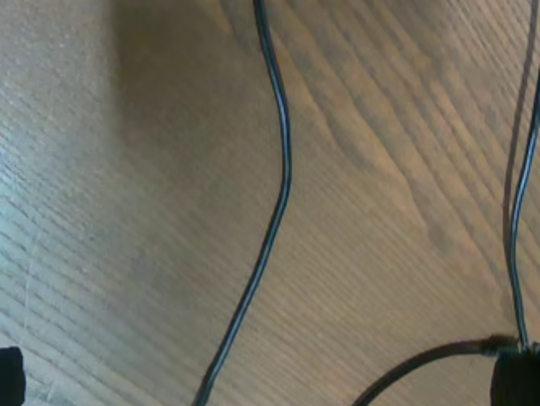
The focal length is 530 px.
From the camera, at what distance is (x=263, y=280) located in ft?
0.909

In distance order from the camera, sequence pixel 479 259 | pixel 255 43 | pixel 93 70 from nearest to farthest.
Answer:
1. pixel 93 70
2. pixel 255 43
3. pixel 479 259

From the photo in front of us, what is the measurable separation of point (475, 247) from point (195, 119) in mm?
193

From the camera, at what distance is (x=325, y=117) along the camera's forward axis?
0.881ft

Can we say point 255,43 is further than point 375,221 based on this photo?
No

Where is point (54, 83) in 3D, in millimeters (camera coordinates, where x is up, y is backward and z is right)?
(50, -219, -91)

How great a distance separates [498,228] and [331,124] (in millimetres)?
137

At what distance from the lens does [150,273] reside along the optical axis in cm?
25.4

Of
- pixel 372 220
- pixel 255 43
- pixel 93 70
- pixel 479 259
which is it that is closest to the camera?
pixel 93 70

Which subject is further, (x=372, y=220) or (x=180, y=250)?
(x=372, y=220)

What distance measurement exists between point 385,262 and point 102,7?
0.650ft

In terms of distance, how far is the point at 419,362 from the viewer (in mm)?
331

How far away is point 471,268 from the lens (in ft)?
1.077

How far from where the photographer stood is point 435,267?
318mm

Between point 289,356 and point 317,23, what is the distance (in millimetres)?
177

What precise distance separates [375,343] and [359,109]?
138mm

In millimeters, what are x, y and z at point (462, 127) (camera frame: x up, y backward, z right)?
(43, -302, 110)

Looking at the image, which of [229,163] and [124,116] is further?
[229,163]

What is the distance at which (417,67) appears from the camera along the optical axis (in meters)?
0.281

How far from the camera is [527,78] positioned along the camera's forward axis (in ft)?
1.020

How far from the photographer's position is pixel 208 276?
0.871 feet

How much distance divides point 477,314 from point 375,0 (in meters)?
0.205

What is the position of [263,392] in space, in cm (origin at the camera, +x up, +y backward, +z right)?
(-10.4, -29.4, -0.4)
